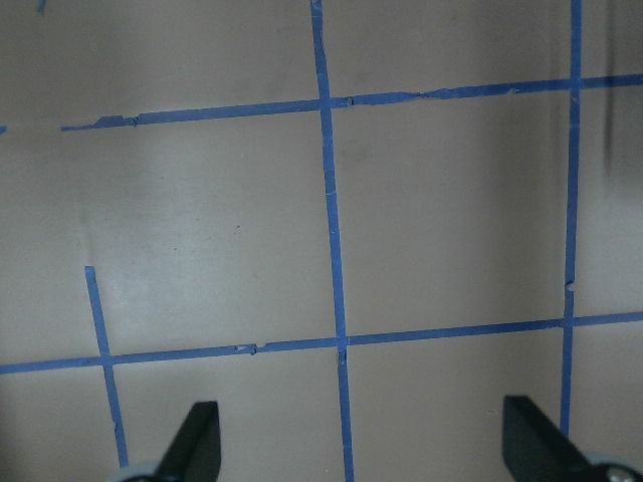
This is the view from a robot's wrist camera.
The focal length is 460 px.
For this image, determine the depth of the point at <144, 311>.
47.5 centimetres
Range to the point at <258, 341>?
48.5 centimetres
Need depth of the point at <352, 413> from the camera.
50.4 centimetres
Give me the depth of the point at <326, 369>.
49.3 centimetres
Kindly provide the distance between the point at <144, 311> and the point at <326, 369>.
19.7 centimetres
What's the depth to the point at <202, 314>?
47.7 centimetres
Need depth of the point at <70, 196> from the camera.
45.0 centimetres
